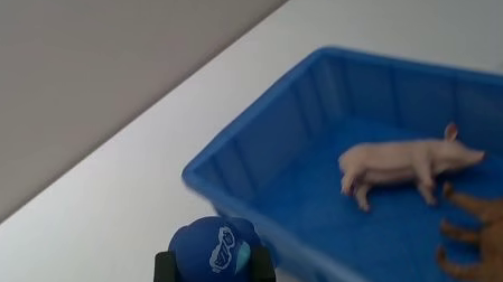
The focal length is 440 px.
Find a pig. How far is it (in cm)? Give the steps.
Location: (410, 163)
Endpoints: (341, 186), (484, 155)
Size in the image = sqrt((484 - 341)**2 + (186 - 155)**2) = 146 px
Physical size ~ 9.5 cm
Depth = focal length * physical size / size in the image = 440 * 9.5 / 146 = 28.6 cm
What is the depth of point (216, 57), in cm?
59.2
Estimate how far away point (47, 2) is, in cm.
46.6
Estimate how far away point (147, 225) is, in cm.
39.7
